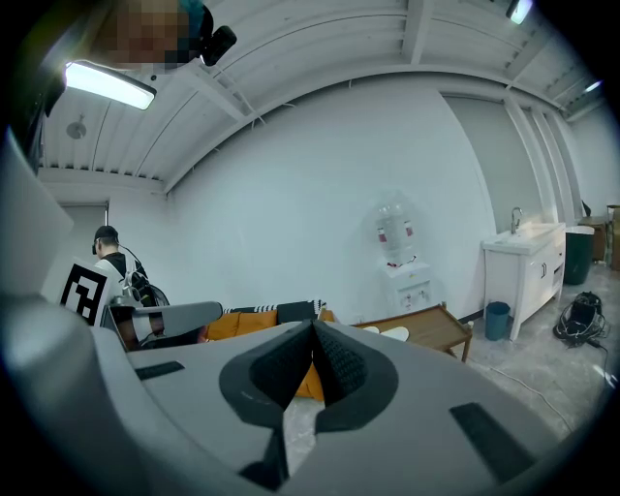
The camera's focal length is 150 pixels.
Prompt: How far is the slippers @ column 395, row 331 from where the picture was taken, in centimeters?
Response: Close to 61.3 centimeters.

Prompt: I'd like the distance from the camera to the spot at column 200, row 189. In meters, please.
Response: It's roughly 1.692 meters from the lens.

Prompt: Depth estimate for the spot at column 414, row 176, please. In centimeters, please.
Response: Estimated at 104.5 centimeters.

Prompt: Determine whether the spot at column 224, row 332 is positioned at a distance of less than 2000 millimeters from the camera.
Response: yep

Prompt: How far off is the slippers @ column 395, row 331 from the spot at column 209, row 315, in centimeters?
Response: Somewhere around 78.4 centimeters.

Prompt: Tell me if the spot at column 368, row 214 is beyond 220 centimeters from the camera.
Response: nope

